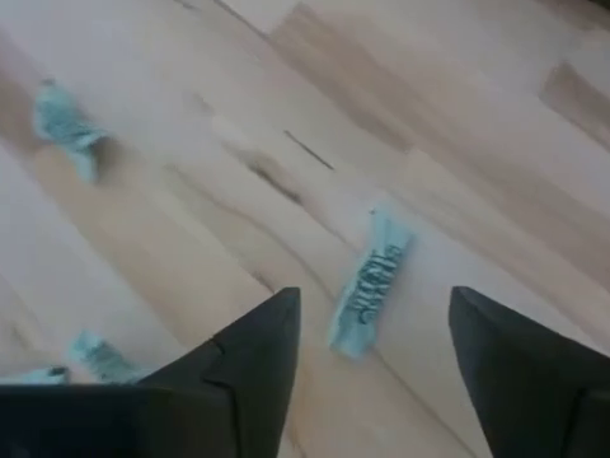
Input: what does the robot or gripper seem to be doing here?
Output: it looks like it's lining up to pick up one of the small items from the wooden surface.
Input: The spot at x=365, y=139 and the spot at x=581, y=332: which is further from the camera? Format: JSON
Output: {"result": "spot at x=365, y=139"}
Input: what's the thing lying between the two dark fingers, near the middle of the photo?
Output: it's a small teal packet with dark writing on it.
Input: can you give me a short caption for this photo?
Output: gripper over small teal packets on wood
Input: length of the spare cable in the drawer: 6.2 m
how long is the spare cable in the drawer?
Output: the spare cable in the drawer is 6.2 m long.
